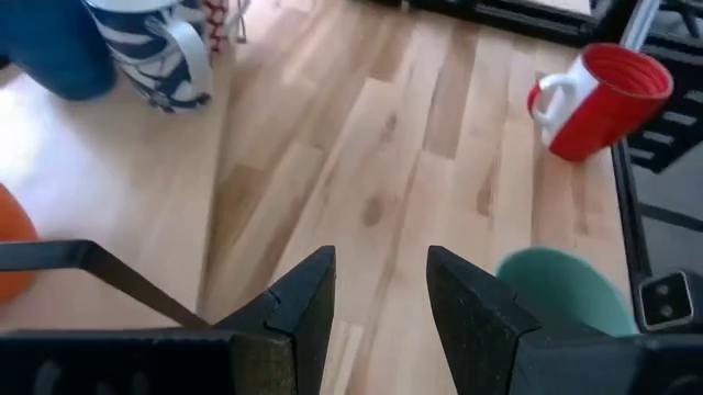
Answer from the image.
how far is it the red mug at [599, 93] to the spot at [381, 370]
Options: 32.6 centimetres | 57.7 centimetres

32.6 centimetres

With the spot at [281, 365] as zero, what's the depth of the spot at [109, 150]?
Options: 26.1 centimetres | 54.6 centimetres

26.1 centimetres

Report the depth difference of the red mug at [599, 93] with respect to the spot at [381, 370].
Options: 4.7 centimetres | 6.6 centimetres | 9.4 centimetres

6.6 centimetres

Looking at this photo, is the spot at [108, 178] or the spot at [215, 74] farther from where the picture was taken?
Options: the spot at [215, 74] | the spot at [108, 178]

the spot at [215, 74]

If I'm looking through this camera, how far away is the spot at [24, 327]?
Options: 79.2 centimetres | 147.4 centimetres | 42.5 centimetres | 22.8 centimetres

22.8 centimetres

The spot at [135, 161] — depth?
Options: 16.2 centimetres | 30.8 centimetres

30.8 centimetres

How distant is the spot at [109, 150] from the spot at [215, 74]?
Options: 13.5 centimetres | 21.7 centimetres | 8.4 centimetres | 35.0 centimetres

13.5 centimetres

